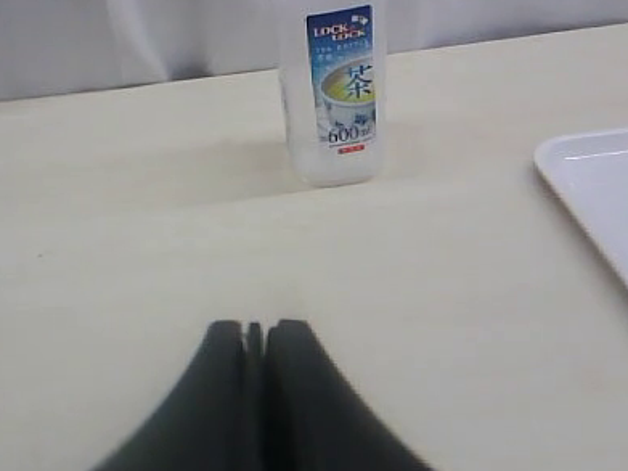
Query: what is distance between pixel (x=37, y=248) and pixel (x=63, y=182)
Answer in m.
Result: ~0.078 metres
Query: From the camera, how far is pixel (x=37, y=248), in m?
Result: ~0.477 metres
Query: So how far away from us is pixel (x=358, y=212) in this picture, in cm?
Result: ~48.5 centimetres
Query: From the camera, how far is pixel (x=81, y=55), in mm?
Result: ~641 millimetres
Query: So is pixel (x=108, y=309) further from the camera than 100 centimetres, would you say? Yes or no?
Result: no
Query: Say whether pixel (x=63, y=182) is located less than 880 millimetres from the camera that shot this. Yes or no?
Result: yes
